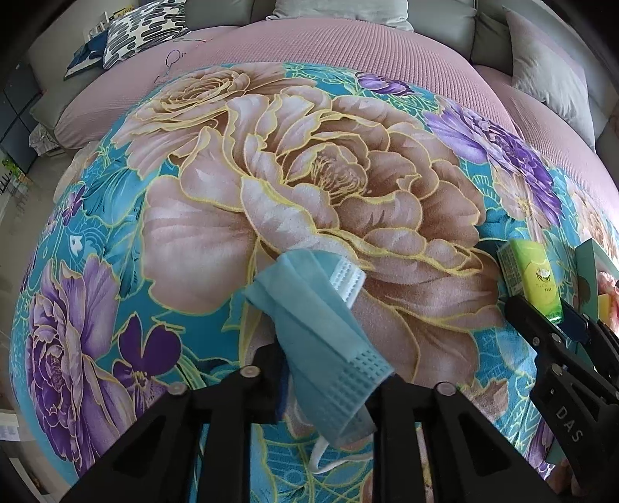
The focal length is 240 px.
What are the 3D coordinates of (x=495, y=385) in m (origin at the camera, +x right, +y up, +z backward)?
(0.123, -0.078, -0.105)

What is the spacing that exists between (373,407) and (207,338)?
0.095 m

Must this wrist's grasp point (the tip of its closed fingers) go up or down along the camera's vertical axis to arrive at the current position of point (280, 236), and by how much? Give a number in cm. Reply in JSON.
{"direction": "up", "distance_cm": 5.3}

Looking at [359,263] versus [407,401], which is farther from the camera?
[359,263]

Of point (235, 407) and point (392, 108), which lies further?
point (392, 108)

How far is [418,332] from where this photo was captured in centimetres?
12.1

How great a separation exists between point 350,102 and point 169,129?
0.590ft

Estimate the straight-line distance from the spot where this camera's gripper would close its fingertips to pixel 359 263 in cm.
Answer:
4.7

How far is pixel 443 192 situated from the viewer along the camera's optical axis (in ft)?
0.501

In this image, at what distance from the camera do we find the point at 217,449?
0.044 meters

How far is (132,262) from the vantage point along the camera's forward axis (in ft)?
0.443

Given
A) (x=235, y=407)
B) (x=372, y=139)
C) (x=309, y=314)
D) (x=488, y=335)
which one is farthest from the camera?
(x=372, y=139)

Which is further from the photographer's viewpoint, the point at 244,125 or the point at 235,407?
the point at 244,125

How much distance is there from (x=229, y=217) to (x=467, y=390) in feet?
0.612

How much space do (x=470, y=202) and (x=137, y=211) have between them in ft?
0.850

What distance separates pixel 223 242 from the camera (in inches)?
5.47

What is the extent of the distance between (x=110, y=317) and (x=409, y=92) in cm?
36.6

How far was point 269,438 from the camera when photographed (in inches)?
4.05

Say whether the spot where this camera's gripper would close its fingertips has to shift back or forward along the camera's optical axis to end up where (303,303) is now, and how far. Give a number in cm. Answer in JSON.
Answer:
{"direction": "back", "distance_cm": 4.6}

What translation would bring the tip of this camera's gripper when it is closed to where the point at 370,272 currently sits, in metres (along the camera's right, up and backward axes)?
(0.036, 0.031, -0.002)

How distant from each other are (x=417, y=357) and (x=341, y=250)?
0.249 ft

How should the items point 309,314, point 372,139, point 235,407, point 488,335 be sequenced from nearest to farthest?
point 235,407, point 309,314, point 488,335, point 372,139

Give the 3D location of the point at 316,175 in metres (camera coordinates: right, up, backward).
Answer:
(0.005, 0.063, -0.155)

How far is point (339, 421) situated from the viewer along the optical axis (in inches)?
2.60

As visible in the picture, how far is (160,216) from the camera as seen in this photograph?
0.144m

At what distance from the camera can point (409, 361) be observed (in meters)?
0.117

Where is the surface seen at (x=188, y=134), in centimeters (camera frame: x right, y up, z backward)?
(-10.8, 11.8, -17.0)
